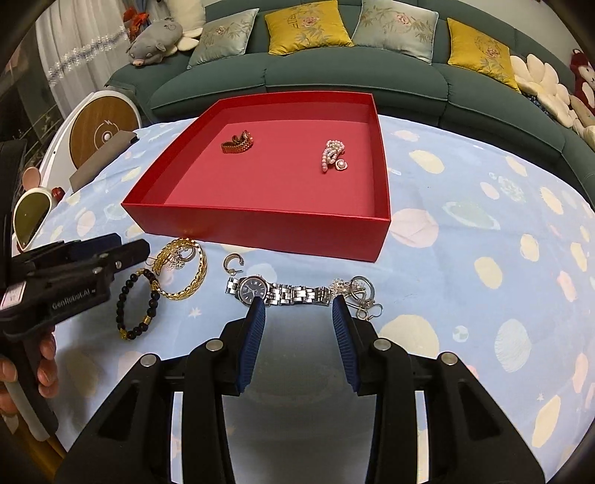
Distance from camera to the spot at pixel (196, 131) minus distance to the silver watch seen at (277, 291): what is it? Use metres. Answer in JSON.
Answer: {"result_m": 0.108}
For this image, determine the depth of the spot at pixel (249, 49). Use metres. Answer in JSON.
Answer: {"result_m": 0.945}
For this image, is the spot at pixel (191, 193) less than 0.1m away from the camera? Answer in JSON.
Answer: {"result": false}
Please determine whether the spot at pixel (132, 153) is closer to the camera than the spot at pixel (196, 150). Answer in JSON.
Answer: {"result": false}
